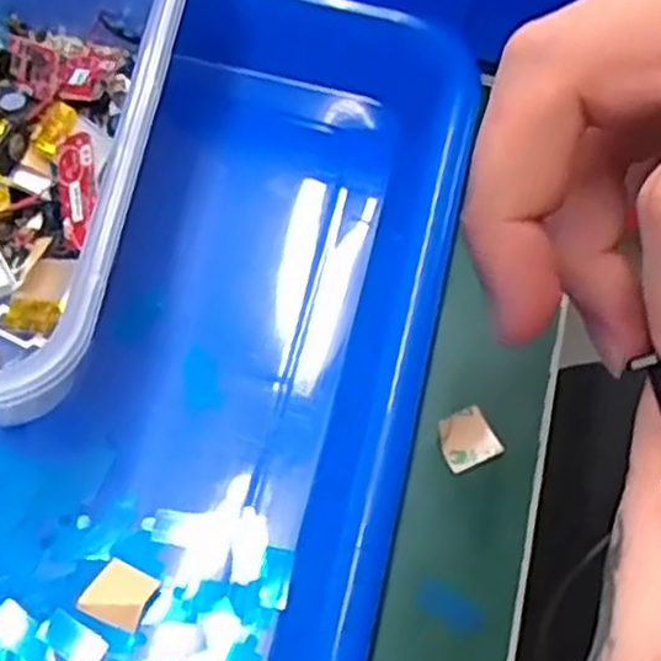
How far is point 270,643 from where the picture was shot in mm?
204

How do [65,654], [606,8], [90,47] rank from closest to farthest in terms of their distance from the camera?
[606,8]
[65,654]
[90,47]

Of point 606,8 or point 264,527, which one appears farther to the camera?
point 264,527

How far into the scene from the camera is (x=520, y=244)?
0.505ft

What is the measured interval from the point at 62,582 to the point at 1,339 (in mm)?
66

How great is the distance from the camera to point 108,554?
0.211 metres

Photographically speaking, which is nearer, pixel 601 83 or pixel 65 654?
pixel 601 83

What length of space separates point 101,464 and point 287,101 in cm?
13.3

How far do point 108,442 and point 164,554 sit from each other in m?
0.033

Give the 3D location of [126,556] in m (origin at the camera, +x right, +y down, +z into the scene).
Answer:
(-0.050, 0.055, 0.212)

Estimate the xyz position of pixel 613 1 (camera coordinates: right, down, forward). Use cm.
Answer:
(4.6, -5.3, 14.6)

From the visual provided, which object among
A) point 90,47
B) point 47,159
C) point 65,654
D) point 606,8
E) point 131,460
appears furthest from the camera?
point 90,47

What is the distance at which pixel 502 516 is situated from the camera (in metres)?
0.230

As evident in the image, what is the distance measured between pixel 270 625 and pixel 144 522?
0.040 metres

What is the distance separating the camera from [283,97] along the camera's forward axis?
287mm

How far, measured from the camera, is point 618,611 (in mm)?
152

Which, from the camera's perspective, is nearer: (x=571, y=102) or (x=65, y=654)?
(x=571, y=102)

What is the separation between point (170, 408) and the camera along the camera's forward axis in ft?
0.755

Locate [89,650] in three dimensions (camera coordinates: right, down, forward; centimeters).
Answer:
(-5.6, 7.4, 20.0)

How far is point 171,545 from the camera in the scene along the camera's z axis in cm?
21.4

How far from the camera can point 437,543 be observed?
22.6cm

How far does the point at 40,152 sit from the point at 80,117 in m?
0.016
